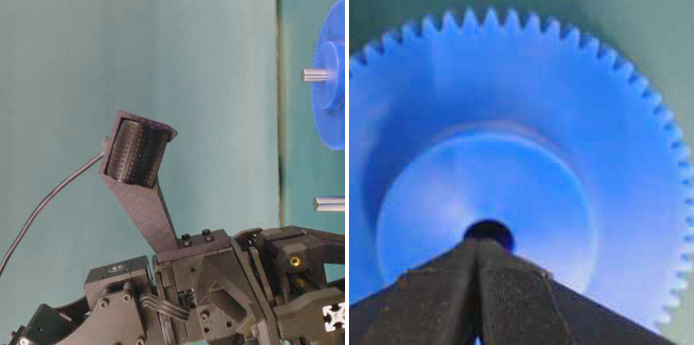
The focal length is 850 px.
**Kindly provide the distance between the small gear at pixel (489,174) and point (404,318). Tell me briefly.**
It's about 3.8 inches.

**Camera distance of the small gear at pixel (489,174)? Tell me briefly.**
The camera is 8.2 inches from the small gear at pixel (489,174).

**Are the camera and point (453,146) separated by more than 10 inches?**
Nope.

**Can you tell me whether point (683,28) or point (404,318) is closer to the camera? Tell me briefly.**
Point (404,318), I think.

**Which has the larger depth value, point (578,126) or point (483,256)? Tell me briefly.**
It would be point (578,126).

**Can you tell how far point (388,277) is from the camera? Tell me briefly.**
Its depth is about 8.3 inches.

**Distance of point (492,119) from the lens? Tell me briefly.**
8.3 inches or so.

